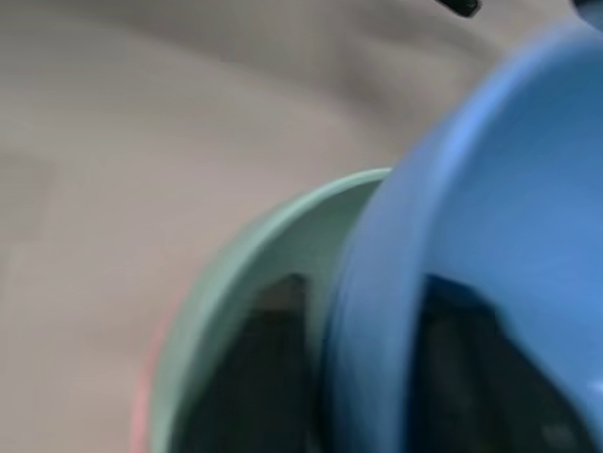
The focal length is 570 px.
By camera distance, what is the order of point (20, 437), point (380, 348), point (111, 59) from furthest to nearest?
point (111, 59) > point (20, 437) > point (380, 348)

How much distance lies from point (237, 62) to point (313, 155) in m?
0.055

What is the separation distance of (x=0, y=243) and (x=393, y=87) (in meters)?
0.198

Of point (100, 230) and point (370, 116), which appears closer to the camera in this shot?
point (100, 230)

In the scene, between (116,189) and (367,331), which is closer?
(367,331)

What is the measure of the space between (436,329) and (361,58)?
24.5 cm

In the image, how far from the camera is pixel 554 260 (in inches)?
5.09

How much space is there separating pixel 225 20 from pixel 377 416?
23.6cm

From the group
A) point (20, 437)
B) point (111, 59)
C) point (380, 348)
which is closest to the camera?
point (380, 348)

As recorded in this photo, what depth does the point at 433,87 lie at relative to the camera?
308mm

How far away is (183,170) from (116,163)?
26 mm

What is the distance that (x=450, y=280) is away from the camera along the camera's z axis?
3.09 inches

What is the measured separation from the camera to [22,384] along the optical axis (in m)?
0.184

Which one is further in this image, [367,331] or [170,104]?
[170,104]

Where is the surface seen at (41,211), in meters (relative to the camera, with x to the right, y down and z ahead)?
(-0.094, -0.005, 0.205)

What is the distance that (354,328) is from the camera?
0.071 meters

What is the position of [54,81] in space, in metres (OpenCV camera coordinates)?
(-0.097, -0.057, 0.222)

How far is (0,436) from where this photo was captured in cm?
17.7

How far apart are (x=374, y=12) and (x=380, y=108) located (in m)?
0.061

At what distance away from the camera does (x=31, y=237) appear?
20.1cm

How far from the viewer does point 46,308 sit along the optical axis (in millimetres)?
195

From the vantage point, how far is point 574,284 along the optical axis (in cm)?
13.3

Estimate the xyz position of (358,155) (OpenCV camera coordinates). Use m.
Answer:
(0.027, -0.034, 0.271)
